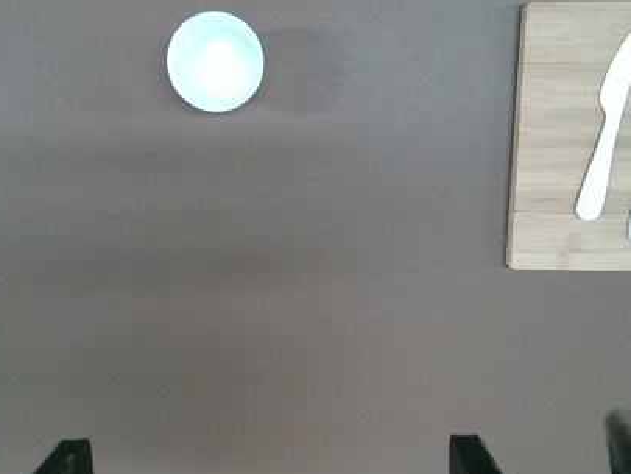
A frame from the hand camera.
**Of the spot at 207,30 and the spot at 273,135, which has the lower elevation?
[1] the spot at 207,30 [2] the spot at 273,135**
2

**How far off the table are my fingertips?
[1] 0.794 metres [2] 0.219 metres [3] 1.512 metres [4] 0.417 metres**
4

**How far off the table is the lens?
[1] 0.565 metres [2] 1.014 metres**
1

